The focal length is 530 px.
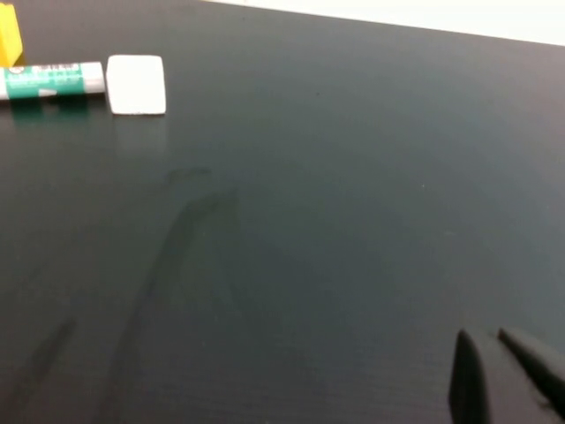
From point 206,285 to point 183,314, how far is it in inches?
0.64

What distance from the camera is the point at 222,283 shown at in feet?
0.70

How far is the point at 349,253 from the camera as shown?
0.24 m

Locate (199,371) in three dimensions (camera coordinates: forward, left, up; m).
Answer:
(0.184, 0.026, -0.053)

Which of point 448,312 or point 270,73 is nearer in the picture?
point 448,312

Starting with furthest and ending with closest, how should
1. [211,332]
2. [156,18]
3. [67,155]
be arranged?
1. [156,18]
2. [67,155]
3. [211,332]

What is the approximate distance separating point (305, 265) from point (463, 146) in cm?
14.5

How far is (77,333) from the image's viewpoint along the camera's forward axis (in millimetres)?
190

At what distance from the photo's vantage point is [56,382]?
0.575 feet

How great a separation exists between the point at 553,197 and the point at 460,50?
17.9 centimetres

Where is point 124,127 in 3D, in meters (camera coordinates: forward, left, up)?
(0.289, 0.081, 0.049)

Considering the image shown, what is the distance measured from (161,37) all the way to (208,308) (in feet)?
0.80

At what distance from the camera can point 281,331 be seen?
0.20 m

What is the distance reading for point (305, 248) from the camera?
0.23 metres

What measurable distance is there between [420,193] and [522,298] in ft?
0.24

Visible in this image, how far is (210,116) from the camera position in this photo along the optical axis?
307 millimetres

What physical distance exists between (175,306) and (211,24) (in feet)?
0.89

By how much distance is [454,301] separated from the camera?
0.22 metres

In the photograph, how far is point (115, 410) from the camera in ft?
0.56

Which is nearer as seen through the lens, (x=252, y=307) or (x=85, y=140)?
(x=252, y=307)

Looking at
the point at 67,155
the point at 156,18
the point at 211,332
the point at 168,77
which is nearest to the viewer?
the point at 211,332

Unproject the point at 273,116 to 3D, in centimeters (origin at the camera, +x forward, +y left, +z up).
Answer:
(31.6, 0.1, 6.1)

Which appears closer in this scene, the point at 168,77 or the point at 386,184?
the point at 386,184
